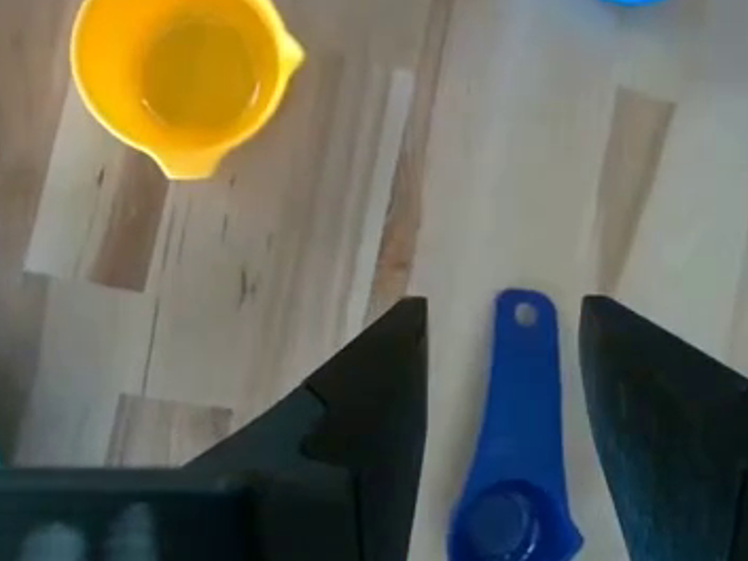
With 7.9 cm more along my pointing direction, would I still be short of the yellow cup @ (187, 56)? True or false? True
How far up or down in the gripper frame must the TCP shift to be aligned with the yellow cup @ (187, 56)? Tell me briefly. Roughly 2.1 cm up.
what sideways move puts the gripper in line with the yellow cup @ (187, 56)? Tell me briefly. About 11.6 cm to the left.
